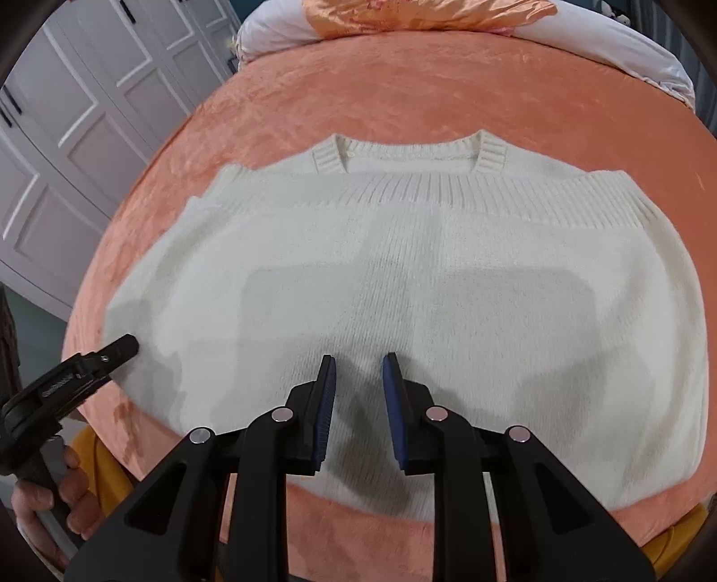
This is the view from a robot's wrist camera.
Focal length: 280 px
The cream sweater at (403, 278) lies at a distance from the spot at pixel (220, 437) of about 119 mm.
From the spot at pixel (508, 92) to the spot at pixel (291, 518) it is 505 mm.
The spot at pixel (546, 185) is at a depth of 171 mm.
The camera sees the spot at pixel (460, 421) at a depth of 73 mm.
